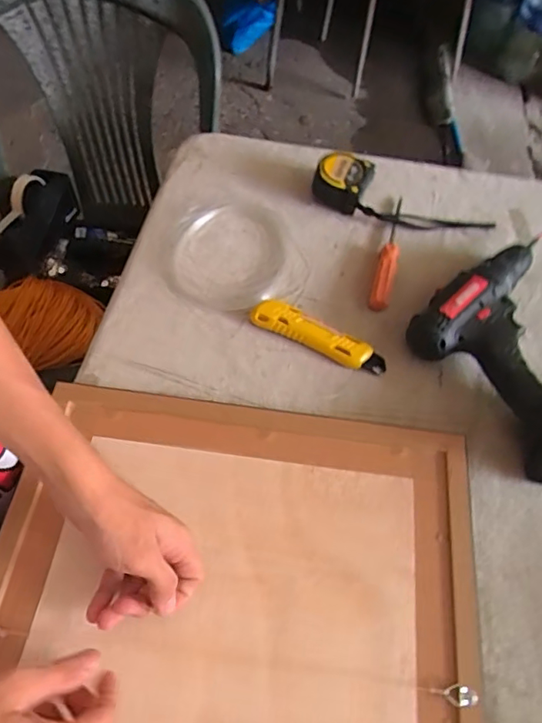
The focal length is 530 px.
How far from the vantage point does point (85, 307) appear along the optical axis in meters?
0.963

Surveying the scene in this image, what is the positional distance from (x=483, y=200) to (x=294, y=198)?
0.238 meters

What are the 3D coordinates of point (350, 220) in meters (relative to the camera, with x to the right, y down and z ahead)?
(0.098, -0.173, 0.651)

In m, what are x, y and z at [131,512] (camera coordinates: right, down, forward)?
(-0.095, 0.103, 0.360)

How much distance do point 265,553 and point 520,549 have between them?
221 mm

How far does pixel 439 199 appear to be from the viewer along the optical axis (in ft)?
2.226

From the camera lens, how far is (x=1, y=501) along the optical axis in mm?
466

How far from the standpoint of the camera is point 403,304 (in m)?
0.572

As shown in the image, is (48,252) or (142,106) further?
(48,252)

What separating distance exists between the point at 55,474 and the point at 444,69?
2.300 metres

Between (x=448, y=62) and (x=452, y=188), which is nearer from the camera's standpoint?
(x=452, y=188)

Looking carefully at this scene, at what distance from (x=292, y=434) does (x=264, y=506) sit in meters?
0.072

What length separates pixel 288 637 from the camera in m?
0.394

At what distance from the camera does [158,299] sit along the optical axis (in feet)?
1.915

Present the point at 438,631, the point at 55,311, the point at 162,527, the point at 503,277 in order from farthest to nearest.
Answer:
the point at 55,311 → the point at 503,277 → the point at 438,631 → the point at 162,527

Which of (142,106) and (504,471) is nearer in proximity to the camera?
(504,471)

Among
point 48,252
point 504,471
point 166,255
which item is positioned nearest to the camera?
point 504,471

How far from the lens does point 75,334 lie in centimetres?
94.8

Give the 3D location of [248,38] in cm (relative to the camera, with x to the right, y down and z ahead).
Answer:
(-9.9, -140.9, 231.7)

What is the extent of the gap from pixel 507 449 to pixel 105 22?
89.4cm

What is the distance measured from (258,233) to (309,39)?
6.923ft

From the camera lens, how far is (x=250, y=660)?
15.25 inches

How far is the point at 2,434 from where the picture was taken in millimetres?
342
